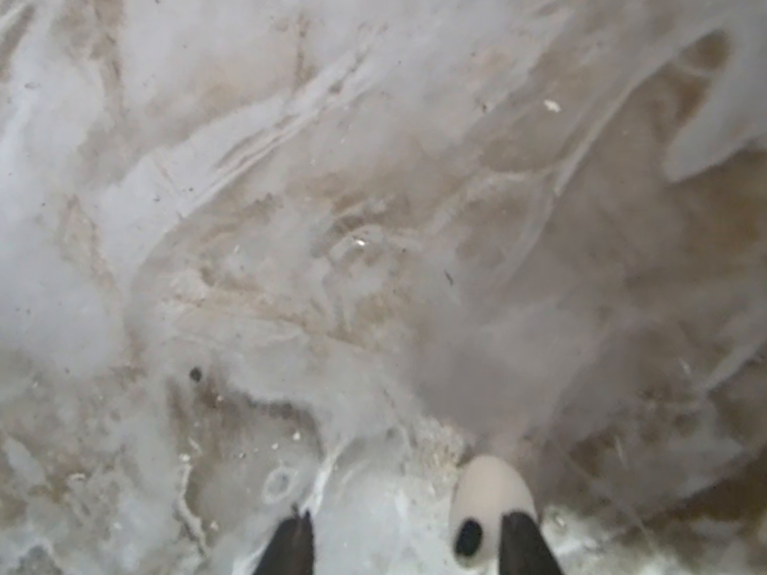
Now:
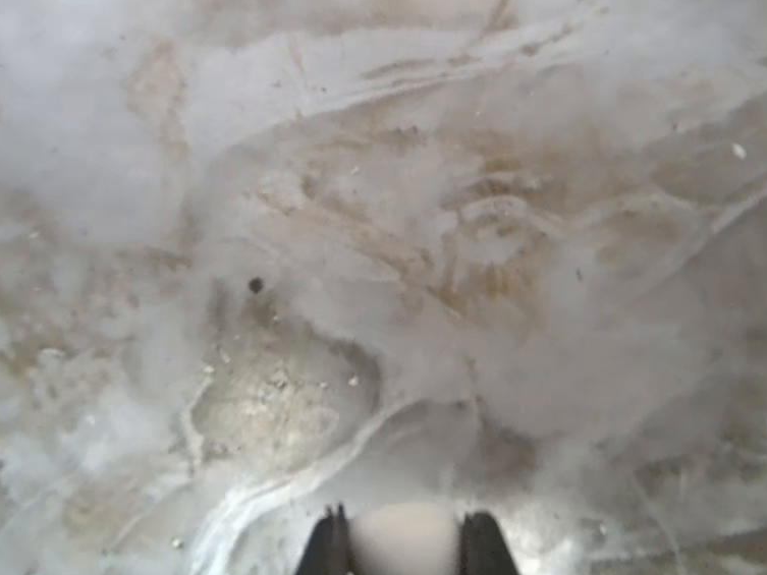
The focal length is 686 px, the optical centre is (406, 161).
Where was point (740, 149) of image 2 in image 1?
[552, 103]
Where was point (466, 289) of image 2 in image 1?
[357, 324]
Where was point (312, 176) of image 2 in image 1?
[206, 266]
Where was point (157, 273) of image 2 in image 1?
[124, 387]
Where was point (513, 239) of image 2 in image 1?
[381, 264]
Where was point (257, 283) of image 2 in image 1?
[196, 372]
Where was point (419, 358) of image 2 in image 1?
[341, 399]
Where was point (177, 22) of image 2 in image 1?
[75, 177]
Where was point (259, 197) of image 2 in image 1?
[175, 298]
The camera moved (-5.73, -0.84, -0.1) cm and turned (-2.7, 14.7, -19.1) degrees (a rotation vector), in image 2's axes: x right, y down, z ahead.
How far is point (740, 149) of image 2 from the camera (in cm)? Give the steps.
Match in image 1: (552, 103)
Lens distortion: small
With the camera's turn undone = (552, 103) rotated by (2.7, -14.7, 19.1) degrees = (393, 94)
Shift in x = 393 − 740 = -347 px
Pixels from centre = 393 − 406 = -13 px
Depth = (focal length × move right − pixels from centre × move ahead) / shift = (686 × (-5.73) − (-13) × (-0.1)) / (-347) = (-3930.78 − 1.3) / (-347) = -3932.08 / (-347) = 11.3 cm
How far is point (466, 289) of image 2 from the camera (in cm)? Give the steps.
Match in image 1: (357, 324)
Lens distortion: small, but non-square pixels can throw off triangulation
Estimated depth ≈ 11.9 cm
